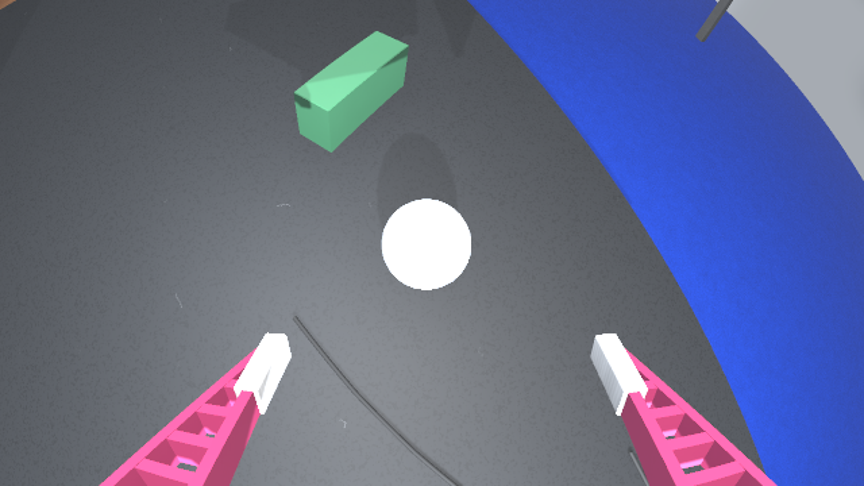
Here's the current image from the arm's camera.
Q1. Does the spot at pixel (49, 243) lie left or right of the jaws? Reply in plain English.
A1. Left.

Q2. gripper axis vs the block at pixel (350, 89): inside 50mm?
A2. no

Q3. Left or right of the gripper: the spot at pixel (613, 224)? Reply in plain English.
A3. Confirmed: right.

